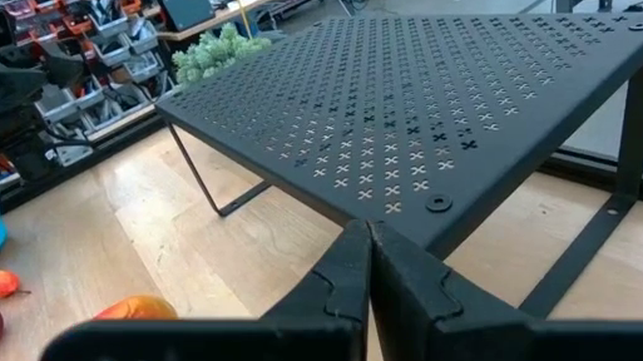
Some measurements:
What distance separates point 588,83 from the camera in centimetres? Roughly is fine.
18 centimetres.
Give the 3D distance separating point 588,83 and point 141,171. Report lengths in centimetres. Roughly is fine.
58 centimetres.
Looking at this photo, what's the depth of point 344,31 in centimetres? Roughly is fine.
38 centimetres.
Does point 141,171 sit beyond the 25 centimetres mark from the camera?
Yes.
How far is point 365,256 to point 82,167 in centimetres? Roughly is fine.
72 centimetres.
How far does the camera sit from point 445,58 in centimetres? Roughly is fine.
25 centimetres.
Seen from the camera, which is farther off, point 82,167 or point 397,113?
Point 82,167.
